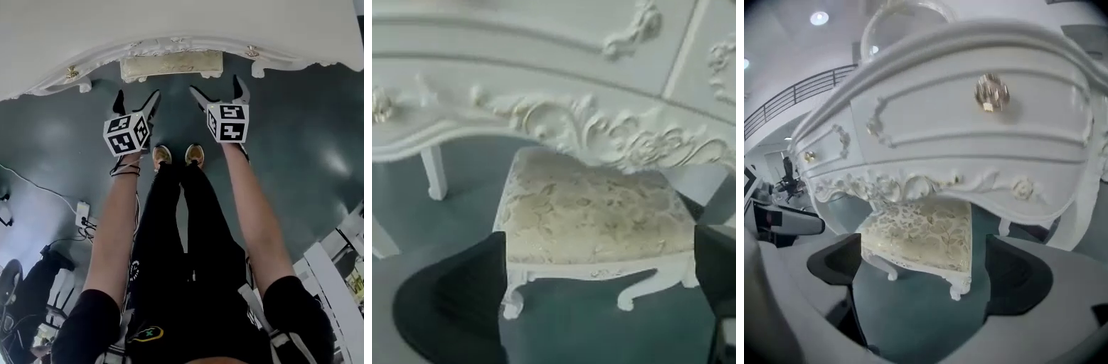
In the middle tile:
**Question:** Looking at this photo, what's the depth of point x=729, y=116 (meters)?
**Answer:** 0.148 meters.

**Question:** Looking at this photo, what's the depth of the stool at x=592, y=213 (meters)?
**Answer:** 0.293 meters.

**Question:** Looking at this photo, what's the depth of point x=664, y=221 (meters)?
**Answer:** 0.282 meters.

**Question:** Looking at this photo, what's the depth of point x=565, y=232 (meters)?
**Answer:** 0.277 meters.

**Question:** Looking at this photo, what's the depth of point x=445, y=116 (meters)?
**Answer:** 0.144 meters.

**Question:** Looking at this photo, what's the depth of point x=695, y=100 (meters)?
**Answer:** 0.142 meters.

